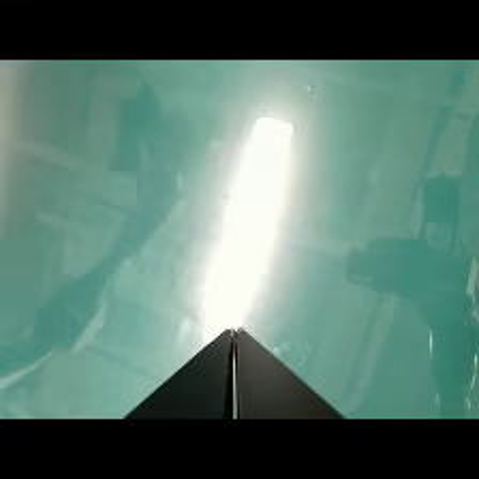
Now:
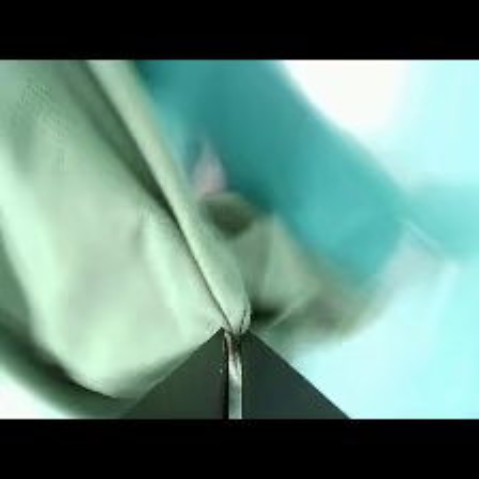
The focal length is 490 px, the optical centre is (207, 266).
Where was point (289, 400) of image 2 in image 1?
on the gripper
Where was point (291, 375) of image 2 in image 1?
on the gripper
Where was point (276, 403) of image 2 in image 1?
on the gripper
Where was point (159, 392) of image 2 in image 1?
on the gripper
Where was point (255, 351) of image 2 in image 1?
on the gripper
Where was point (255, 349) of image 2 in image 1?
on the gripper
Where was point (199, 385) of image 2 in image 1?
on the gripper
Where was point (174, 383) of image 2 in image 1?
on the gripper
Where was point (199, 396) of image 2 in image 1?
on the gripper
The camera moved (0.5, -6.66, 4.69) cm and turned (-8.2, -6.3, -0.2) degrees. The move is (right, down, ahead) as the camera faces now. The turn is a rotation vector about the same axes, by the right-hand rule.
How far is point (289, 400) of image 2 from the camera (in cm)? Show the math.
Match in image 1: it moves with the camera, so can't triangulate
Depth by eye ≈ 11.2 cm
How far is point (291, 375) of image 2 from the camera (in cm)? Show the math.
Match in image 1: it moves with the camera, so can't triangulate
Depth by eye ≈ 12.7 cm
